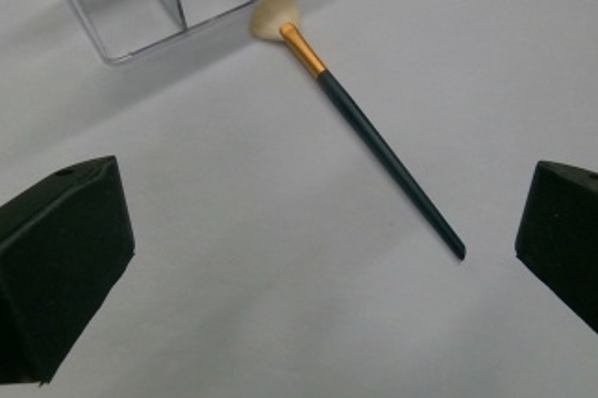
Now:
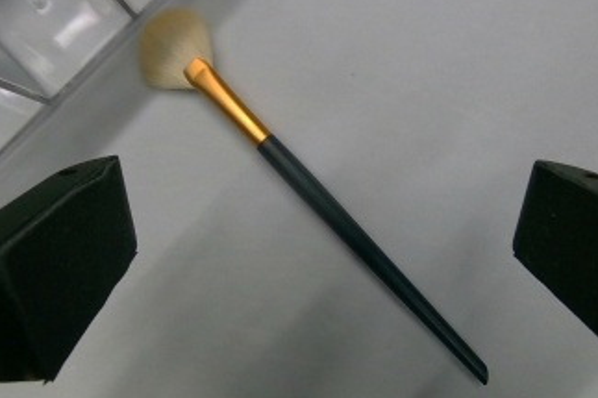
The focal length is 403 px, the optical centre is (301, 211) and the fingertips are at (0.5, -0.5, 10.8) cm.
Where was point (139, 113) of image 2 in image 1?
[242, 48]
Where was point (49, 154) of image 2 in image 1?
[171, 62]
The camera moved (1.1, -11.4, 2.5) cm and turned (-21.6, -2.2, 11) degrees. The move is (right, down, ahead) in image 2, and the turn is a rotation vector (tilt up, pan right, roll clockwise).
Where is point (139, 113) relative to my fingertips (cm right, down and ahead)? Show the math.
Match in image 1: (242, 48)
Lens distortion: small
With the camera's turn undone = (242, 48) rotated by (21.6, 2.2, -11) degrees = (189, -151)
Parallax in y = -151 - 113 = -264 px
Pixels from centre = -151 - 211 = -362 px
Depth = (focal length * move down - pixels from centre * move ahead) / parallax = (403 * (-11.4) - (-362) * 2.5) / (-264) = (-4594.2 - (-905)) / (-264) = -3689.2 / (-264) = 14.0 cm
Right of the camera = (x - centre x) * depth / focal length = (139 - 301) * 14.0 / 403 = -5.6 cm
Down from the camera = (y - centre y) * depth / focal length = (113 - 211) * 14.0 / 403 = -3.4 cm
Offset = (right, down, depth) - fingertips = (-5.6, -3.4, 14.0) - (0.5, -0.5, 10.8) = (-6.1, -2.9, 3.2) cm
If I closed now, would that point be between the fingertips? no
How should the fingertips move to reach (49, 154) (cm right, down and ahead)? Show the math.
Match in image 1: (171, 62)
Lens distortion: small
With the camera's turn undone = (171, 62) rotated by (21.6, 2.2, -11) degrees = (111, -108)
Parallax in y = -108 - 154 = -262 px
Pixels from centre = -108 - 211 = -319 px
Depth = (focal length * move down - pixels from centre * move ahead) / parallax = (403 * (-11.4) - (-319) * 2.5) / (-262) = (-4594.2 - (-797.5)) / (-262) = -3796.7 / (-262) = 14.5 cm
Right of the camera = (x - centre x) * depth / focal length = (49 - 301) * 14.5 / 403 = -9.1 cm
Down from the camera = (y - centre y) * depth / focal length = (154 - 211) * 14.5 / 403 = -2.1 cm
Offset = (right, down, depth) - fingertips = (-9.1, -2.1, 14.5) - (0.5, -0.5, 10.8) = (-9.6, -1.6, 3.7) cm
If I closed now, would that point be between the fingertips? no
